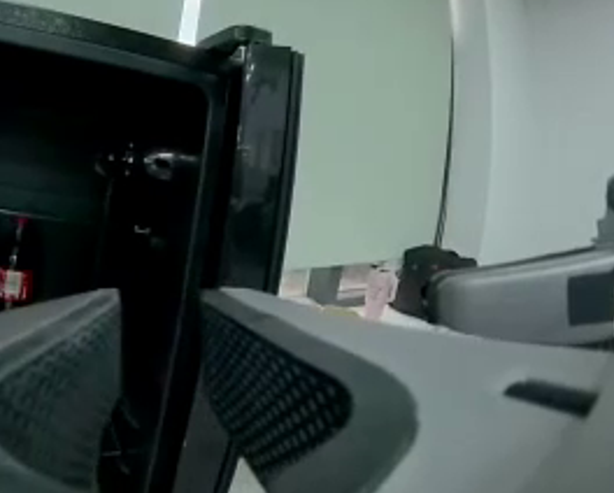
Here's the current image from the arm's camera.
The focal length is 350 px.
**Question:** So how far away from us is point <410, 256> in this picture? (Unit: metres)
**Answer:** The camera is 1.98 metres from point <410, 256>.

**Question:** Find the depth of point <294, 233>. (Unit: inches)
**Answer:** The camera is 56 inches from point <294, 233>.

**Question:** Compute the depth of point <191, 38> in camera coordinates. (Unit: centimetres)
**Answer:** Maybe 95 centimetres.

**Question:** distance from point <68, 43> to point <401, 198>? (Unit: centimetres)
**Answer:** About 185 centimetres.

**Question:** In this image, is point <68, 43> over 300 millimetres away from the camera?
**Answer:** no

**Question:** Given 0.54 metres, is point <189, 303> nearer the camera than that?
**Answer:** yes

